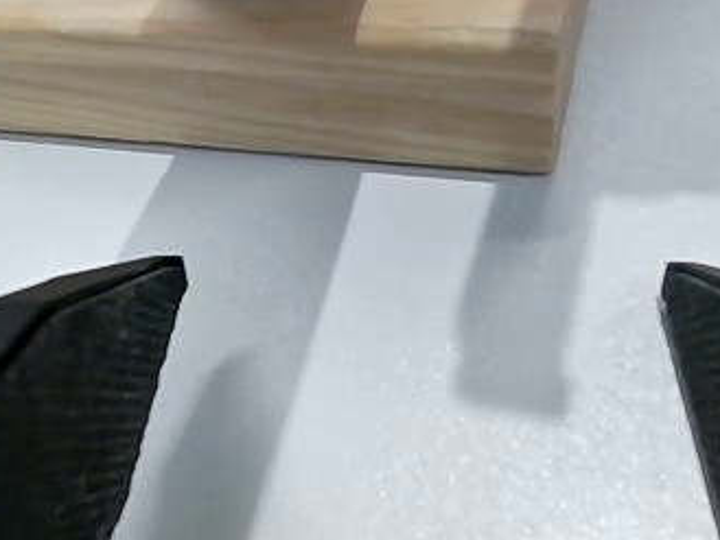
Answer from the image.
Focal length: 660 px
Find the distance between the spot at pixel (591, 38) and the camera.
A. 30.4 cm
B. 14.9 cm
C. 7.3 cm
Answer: B
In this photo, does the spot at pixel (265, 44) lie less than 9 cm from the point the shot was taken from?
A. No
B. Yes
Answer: A
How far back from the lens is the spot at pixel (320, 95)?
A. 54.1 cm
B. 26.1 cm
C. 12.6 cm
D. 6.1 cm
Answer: C
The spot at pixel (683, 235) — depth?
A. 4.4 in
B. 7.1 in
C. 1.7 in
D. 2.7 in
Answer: A
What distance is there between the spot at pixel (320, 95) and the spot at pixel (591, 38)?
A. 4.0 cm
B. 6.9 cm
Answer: B
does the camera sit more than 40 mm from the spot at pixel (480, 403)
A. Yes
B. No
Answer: A
